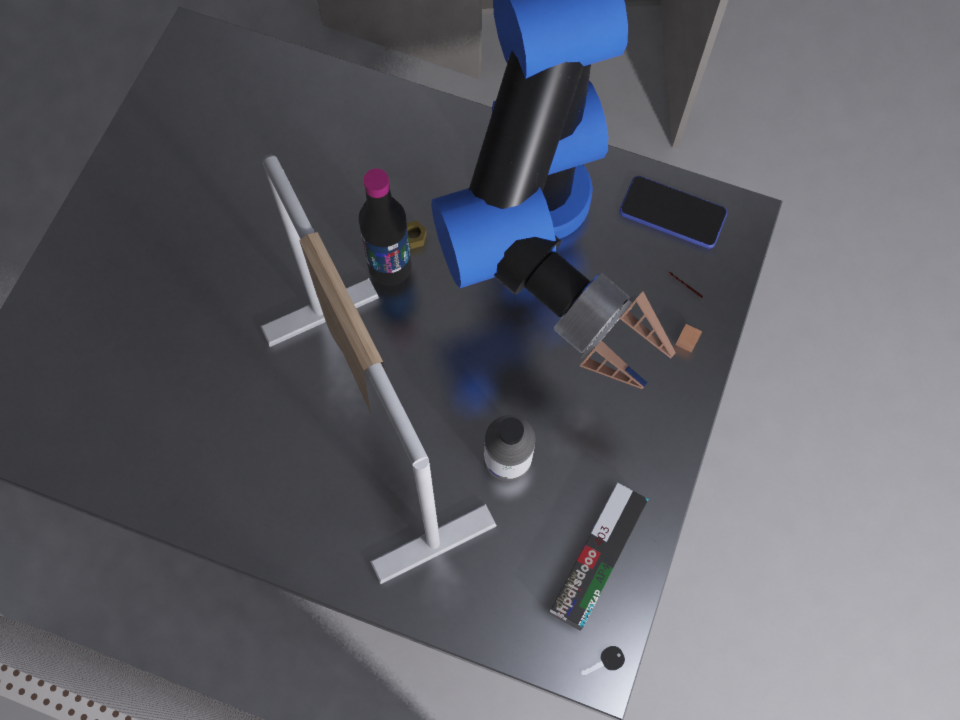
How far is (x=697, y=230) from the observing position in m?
1.47

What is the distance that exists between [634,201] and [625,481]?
40.5cm

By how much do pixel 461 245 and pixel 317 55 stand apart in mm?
570

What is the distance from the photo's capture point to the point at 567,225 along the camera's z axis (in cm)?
144.7

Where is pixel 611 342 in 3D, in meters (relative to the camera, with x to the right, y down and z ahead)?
(0.177, -0.024, 1.421)

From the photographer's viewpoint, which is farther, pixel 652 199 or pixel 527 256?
pixel 652 199

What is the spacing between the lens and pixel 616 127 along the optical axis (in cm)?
229.2

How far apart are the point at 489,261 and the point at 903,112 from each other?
151.2 centimetres

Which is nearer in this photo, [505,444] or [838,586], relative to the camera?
[505,444]

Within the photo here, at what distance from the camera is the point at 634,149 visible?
227.3 centimetres

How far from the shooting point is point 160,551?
1.95 meters

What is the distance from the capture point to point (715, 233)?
4.830 feet

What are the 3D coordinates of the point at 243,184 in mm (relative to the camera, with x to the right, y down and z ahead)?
(-337, -250, 1503)

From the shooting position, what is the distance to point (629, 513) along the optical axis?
4.266 feet

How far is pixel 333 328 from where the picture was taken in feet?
3.57

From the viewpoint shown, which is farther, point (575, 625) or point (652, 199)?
point (652, 199)

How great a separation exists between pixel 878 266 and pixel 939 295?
133 mm
